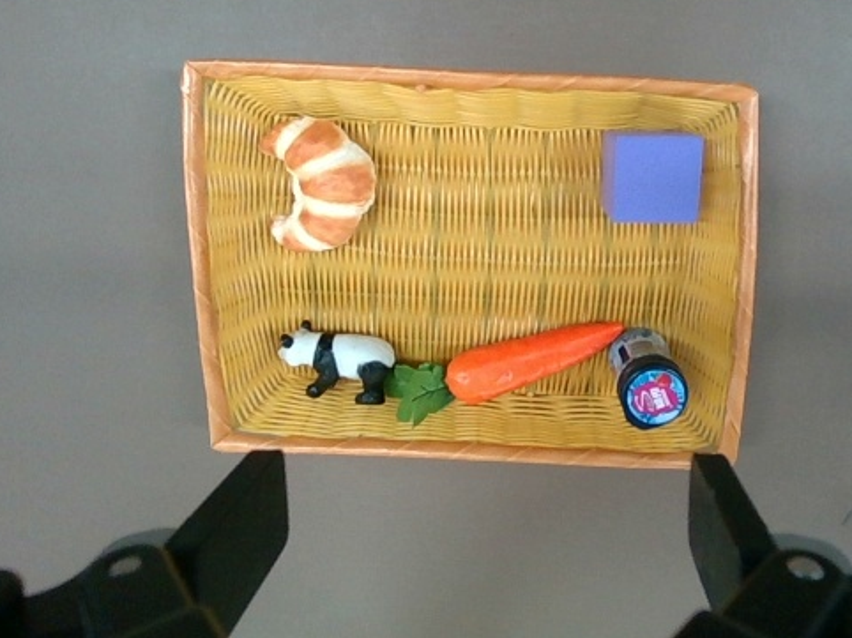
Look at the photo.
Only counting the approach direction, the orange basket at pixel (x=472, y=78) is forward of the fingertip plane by 31 cm.
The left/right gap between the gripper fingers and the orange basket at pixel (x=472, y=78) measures 3 cm left.
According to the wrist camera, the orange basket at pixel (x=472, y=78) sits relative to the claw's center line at 14 cm up.
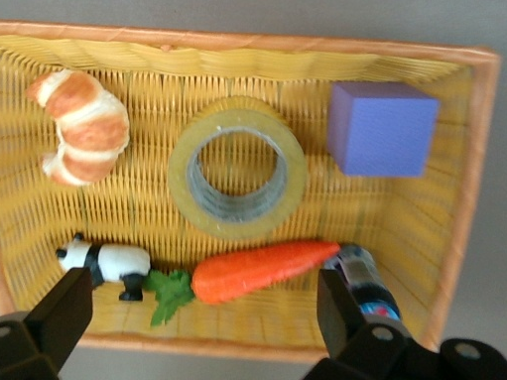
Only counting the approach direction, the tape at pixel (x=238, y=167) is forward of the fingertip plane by 20 cm.
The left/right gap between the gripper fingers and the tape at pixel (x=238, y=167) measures 2 cm right.
